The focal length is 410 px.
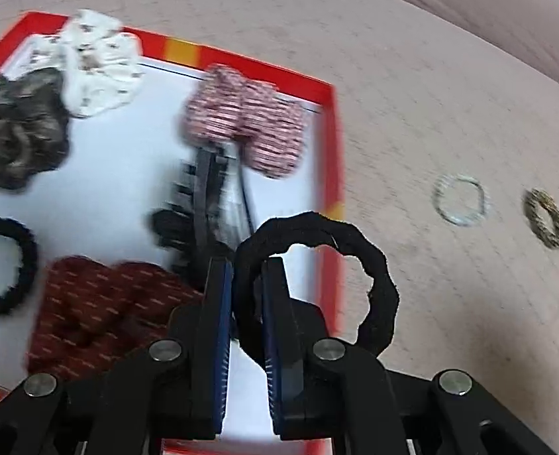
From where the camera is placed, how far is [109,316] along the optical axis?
0.541ft

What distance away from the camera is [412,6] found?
0.509 m

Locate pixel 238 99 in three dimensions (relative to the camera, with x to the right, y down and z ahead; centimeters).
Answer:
(-2.6, -8.4, 25.8)

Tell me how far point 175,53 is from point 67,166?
12.7 centimetres

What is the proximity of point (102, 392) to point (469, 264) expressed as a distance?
0.289m

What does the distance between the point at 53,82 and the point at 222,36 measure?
0.613ft

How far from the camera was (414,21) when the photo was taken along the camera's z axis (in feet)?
1.564

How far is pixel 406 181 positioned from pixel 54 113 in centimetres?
26.2

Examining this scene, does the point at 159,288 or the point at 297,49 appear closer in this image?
the point at 159,288

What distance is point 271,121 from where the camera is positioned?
0.255 meters

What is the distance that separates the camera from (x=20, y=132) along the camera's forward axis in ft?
0.616

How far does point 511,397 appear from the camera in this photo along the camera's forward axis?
24.6cm

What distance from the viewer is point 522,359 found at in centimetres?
26.5

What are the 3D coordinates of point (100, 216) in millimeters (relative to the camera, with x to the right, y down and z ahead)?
(-103, -4, 220)

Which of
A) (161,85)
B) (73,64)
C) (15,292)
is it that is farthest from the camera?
(161,85)

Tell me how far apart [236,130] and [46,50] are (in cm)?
15.0

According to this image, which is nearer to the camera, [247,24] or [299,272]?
[299,272]

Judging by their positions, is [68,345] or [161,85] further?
[161,85]

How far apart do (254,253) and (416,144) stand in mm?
264

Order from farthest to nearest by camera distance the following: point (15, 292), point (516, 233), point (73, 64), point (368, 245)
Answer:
point (516, 233) > point (73, 64) > point (15, 292) > point (368, 245)

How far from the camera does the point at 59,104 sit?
20.8 cm

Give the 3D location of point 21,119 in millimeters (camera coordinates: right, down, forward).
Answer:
(-145, -57, 190)

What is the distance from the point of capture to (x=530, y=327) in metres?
0.282
